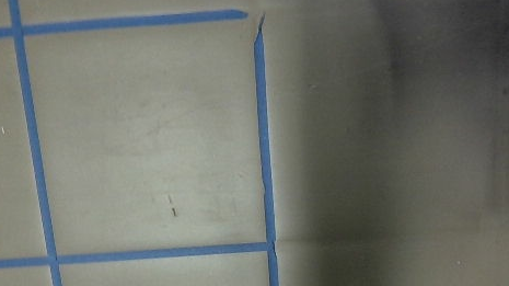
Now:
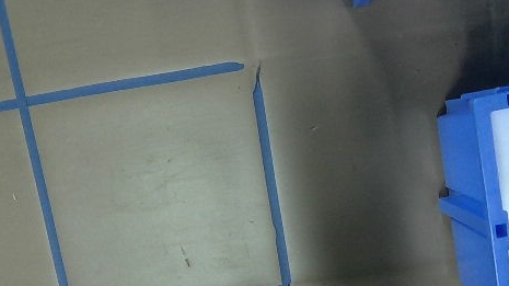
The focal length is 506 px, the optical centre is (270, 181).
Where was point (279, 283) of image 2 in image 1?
[264, 240]
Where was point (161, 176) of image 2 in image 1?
[154, 122]
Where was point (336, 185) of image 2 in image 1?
[330, 146]
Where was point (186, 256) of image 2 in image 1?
[173, 206]
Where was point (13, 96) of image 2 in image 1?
[9, 24]
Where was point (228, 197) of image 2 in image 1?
[220, 149]
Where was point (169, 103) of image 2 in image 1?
[168, 47]
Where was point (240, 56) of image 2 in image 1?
[244, 4]
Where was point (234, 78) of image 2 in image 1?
[237, 26]
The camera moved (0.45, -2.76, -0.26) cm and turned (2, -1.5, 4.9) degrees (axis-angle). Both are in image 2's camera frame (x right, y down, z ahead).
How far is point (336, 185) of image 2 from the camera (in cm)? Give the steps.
In image 1: (330, 146)
Lens distortion: small
Corrected for the turn = (330, 146) rotated by (-2, 1.5, -4.9) degrees = (341, 158)
Parallax in y = 158 - 185 = -27 px
Pixels from centre = 158 - 181 = -23 px
Depth = (focal length * move down - pixels from centre * move ahead) / parallax = (506 * (-2.76) - (-23) * (-0.26)) / (-27) = (-1396.56 - 5.98) / (-27) = -1402.54 / (-27) = 51.9 cm
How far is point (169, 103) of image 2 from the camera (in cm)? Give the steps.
In image 1: (168, 47)
Lens distortion: small
Corrected for the turn = (168, 47) rotated by (-2, 1.5, -4.9) degrees = (172, 75)
Parallax in y = 75 - 103 = -28 px
Pixels from centre = 75 - 181 = -106 px
Depth = (focal length * move down - pixels from centre * move ahead) / parallax = (506 * (-2.76) - (-106) * (-0.26)) / (-28) = (-1396.56 - 27.56) / (-28) = -1424.12 / (-28) = 50.9 cm
